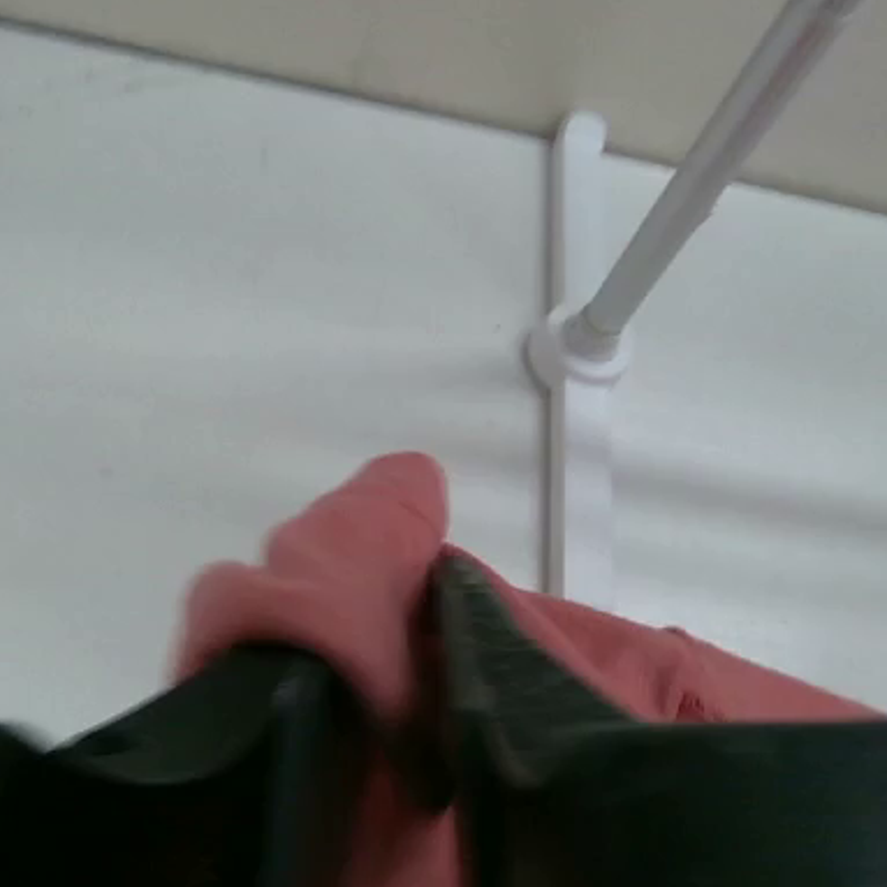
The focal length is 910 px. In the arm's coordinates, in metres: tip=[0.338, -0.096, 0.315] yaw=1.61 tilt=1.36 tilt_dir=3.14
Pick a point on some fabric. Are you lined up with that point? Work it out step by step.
Fabric: at (341, 584)
Where the gripper would land if it went straight down: (397, 574)
Error right in the picture ≈ -0.011 m
Error up in the picture ≈ -0.011 m
Picture right, in the arm's axes = (cos(yaw), sin(yaw)) = (cos(1.61), sin(1.61)) = (-0.039, 0.999)
Picture up, in the arm's axes = (-sin(yaw), cos(yaw)) = (-0.999, -0.039)
Move = error right × picture right + error up × picture up = -0.011 × (-0.039, 0.999) + (-0.011) × (-0.999, -0.039) = (0.011, -0.011) m
Target = tip + move = (0.338, -0.096) + (0.011, -0.011) = (0.349, -0.107) m
Distance to move = √(0.011² + (-0.011)²) = 0.016 m
Lined up (within 0.02 m)? 0.016 < 0.02, so yes
